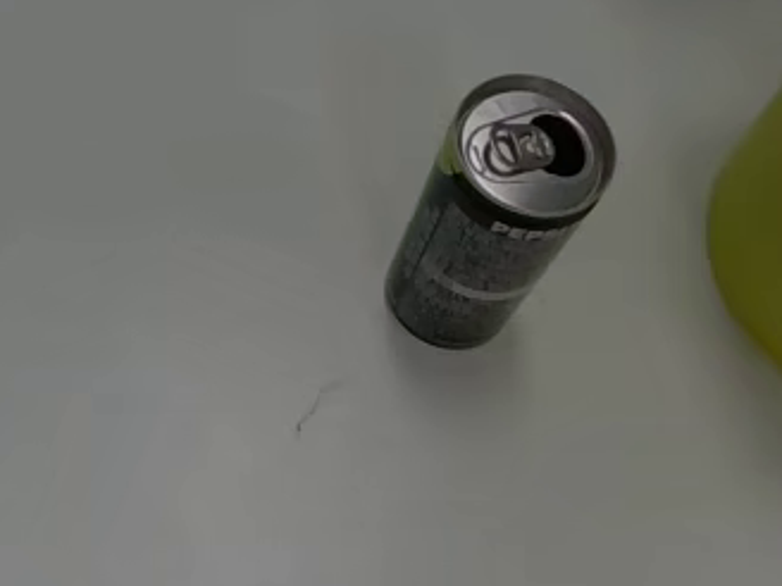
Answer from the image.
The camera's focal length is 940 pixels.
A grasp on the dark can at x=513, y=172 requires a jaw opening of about 0.048 m.
